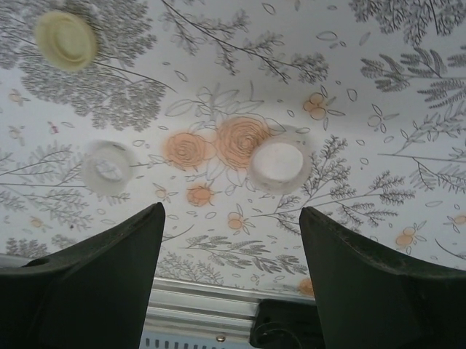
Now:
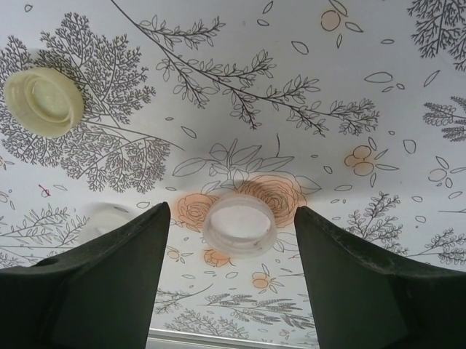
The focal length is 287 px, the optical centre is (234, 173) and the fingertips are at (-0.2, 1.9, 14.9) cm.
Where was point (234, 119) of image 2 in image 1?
[218, 66]
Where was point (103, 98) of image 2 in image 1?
[113, 43]
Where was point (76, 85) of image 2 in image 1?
[92, 30]
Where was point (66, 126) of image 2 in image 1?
[80, 65]
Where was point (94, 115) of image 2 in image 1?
[104, 58]
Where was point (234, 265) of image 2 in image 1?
[212, 204]
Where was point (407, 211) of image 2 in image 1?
[353, 153]
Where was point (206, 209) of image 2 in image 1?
[191, 147]
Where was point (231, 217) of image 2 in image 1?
[212, 157]
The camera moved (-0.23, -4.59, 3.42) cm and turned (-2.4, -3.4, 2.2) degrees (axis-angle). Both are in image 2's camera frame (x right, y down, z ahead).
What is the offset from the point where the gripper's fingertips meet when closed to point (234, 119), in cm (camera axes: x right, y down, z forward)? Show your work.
Same point in image 1: (218, 66)
Lens distortion: small
Without the rotation = (218, 66) rotated by (2.4, 3.4, -2.2) degrees = (231, 53)
Shift in y = 53 − 119 = -66 px
Pixels from centre = 53 − 173 = -120 px
Depth = (focal length × move down − pixels from centre × move ahead) / shift = (287 × (-4.59) − (-120) × 3.42) / (-66) = (-1317.33 − (-410.4)) / (-66) = -906.93 / (-66) = 13.7 cm
Right of the camera = (x − centre x) × depth / focal length = (234 − 234) × 13.7 / 287 = 0.0 cm
Down from the camera = (y − centre y) × depth / focal length = (119 − 173) × 13.7 / 287 = -2.6 cm
From the fingertips = (right, down, depth) − fingertips = (0.0, -2.6, 13.7) − (-0.2, 1.9, 14.9) = (0.2, -4.5, -1.2) cm
Would the fingertips close on that exact spot? no
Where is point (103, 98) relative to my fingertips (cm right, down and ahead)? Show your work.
Same point in image 1: (113, 43)
Lens distortion: small
Without the rotation = (113, 43) rotated by (2.4, 3.4, -2.2) degrees = (125, 36)
Shift in y = 36 − 98 = -62 px
Pixels from centre = 36 − 173 = -137 px
Depth = (focal length × move down − pixels from centre × move ahead) / shift = (287 × (-4.59) − (-137) × 3.42) / (-62) = (-1317.33 − (-468.54)) / (-62) = -848.79 / (-62) = 13.7 cm
Right of the camera = (x − centre x) × depth / focal length = (103 − 234) × 13.7 / 287 = -6.3 cm
Down from the camera = (y − centre y) × depth / focal length = (98 − 173) × 13.7 / 287 = -3.6 cm
From the fingertips = (right, down, depth) − fingertips = (-6.3, -3.6, 13.7) − (-0.2, 1.9, 14.9) = (-6.1, -5.5, -1.2) cm
Would the fingertips close on that exact spot? no
